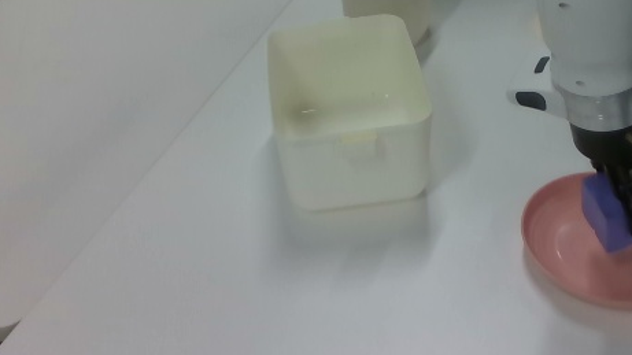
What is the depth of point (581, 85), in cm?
70.2
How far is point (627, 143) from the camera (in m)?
0.752
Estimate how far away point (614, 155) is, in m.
0.762
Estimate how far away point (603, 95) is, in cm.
70.3
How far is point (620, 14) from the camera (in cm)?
64.4
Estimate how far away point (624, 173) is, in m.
0.779
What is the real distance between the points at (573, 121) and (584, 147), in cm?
4.4
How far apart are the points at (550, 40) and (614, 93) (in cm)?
7.3
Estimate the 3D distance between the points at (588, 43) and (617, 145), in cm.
13.7
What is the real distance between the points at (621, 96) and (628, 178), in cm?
11.5
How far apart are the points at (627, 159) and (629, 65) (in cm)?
11.9
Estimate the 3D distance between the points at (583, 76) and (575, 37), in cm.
4.8
